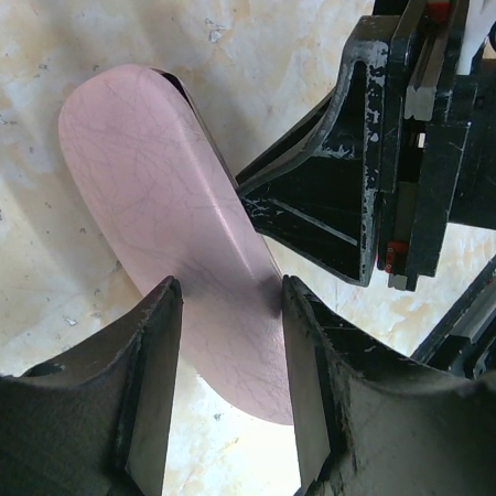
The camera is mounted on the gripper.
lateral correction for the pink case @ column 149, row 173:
left
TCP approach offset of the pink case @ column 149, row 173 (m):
0.020
